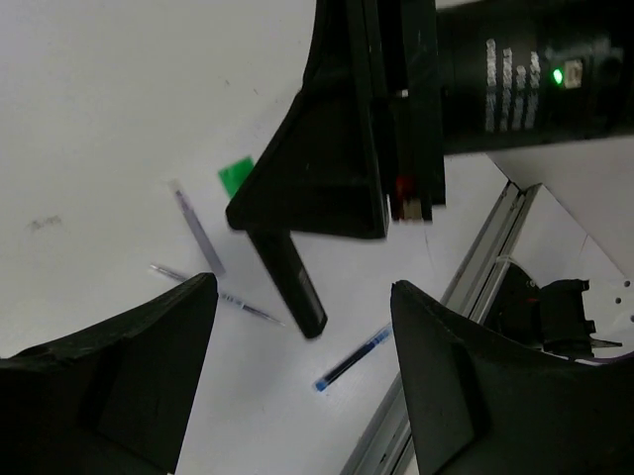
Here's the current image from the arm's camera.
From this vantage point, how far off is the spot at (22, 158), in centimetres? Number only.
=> 36.3
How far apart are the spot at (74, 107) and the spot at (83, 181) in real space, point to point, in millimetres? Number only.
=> 83
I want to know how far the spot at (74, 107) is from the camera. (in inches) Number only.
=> 15.6
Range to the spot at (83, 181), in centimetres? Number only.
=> 38.1
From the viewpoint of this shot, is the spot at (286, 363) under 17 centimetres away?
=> No.
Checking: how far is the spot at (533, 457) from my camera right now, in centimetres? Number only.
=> 5.6
